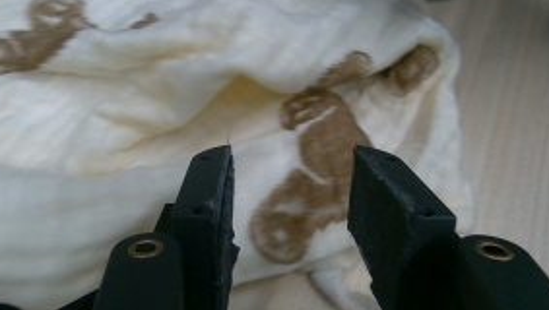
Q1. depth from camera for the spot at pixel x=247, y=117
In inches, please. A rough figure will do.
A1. I'd say 7 inches.

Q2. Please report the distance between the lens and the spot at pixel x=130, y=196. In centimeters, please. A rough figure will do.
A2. Depth: 14 centimeters.

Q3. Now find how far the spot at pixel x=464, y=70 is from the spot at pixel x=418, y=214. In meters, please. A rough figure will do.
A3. About 0.16 meters, straight-line.

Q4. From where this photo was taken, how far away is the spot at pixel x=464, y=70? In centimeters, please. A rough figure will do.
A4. It's about 21 centimeters away.

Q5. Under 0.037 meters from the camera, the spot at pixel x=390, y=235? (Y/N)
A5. N

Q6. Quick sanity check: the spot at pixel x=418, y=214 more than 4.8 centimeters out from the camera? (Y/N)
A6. Y

